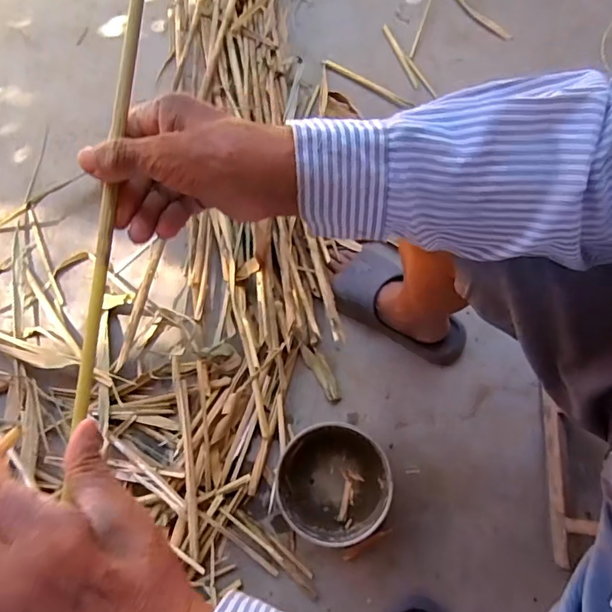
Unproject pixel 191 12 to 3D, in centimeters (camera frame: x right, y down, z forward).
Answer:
(-22.9, -58.9, 100.5)

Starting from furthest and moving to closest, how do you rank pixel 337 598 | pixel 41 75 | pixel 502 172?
pixel 41 75, pixel 337 598, pixel 502 172

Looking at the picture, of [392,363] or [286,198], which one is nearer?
[286,198]

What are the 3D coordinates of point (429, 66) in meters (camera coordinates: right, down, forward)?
(0.262, -0.509, 1.064)

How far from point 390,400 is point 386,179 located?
0.558m

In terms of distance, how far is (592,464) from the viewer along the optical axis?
2.554ft

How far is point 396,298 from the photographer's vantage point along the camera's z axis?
28.85 inches

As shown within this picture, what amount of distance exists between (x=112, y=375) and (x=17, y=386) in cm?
16.7

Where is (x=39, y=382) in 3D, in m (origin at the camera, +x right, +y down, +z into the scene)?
(-0.421, 0.121, 0.793)

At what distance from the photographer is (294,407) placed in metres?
0.805

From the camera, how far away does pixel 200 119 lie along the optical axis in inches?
11.92

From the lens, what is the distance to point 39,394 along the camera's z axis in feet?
2.570

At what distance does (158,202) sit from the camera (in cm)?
34.5

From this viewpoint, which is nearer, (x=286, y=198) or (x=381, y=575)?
(x=286, y=198)

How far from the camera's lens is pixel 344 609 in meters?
0.731

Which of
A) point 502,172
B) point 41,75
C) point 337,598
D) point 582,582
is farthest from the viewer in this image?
point 41,75

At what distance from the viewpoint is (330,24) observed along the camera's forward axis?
1.127 metres

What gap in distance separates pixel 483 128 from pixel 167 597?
311 mm

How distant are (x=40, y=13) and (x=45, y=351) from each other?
31.99 inches

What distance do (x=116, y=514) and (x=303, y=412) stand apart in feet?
1.775

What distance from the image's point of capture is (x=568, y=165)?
0.967 ft

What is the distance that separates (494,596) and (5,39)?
1404 mm

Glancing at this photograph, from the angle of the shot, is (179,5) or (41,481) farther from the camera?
(179,5)
